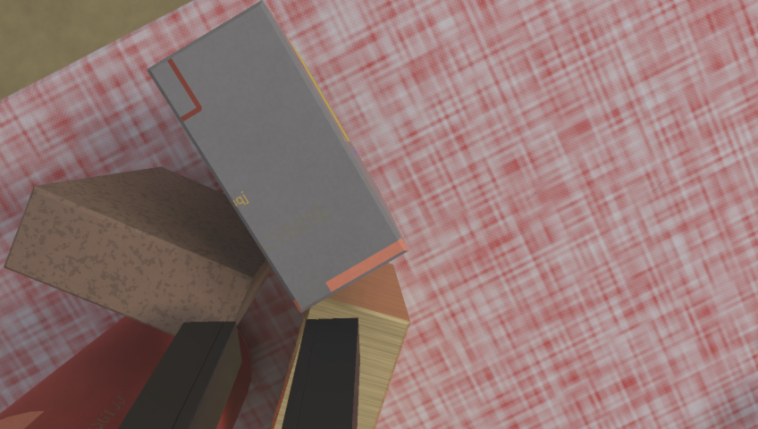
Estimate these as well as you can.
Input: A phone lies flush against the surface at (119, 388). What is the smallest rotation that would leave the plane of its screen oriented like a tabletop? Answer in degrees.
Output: Approx. 90°
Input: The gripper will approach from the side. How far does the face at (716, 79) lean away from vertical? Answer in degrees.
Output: Approx. 90°
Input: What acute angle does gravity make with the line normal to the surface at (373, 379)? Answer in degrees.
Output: Approx. 0°
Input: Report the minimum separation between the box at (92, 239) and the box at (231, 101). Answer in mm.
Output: Approx. 9 millimetres
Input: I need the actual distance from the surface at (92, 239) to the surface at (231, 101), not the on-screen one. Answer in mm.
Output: Approx. 46 millimetres
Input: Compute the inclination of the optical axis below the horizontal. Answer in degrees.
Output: Approx. 81°
